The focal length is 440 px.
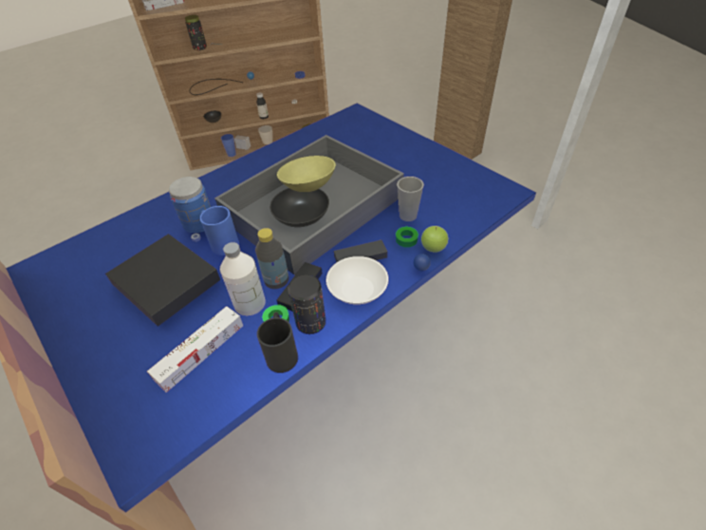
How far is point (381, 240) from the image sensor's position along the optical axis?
108.9 cm

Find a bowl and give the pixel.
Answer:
[299, 207]

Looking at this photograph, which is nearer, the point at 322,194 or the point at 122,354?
the point at 122,354

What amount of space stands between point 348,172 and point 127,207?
61.33 inches

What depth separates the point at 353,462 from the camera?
1.404m

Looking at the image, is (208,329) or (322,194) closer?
(208,329)

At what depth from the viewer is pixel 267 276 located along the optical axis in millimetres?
999

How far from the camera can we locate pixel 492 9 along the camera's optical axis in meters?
1.975

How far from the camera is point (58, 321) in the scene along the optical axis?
985mm

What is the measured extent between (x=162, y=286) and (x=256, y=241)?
243 millimetres

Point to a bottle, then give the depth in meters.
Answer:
[271, 260], 0.959 meters

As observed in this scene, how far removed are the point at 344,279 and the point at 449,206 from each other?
0.381 m

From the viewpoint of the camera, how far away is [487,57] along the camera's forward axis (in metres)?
2.114

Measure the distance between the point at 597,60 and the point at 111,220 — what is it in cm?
164.2

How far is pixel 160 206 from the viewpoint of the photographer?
49.36 inches

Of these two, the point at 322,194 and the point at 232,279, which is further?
the point at 322,194

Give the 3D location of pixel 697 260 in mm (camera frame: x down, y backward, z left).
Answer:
(-18, -1935, -1488)

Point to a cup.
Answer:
(409, 198)

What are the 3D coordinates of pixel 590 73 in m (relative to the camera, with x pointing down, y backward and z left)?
(-0.671, -1.582, -0.835)

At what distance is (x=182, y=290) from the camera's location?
0.982m
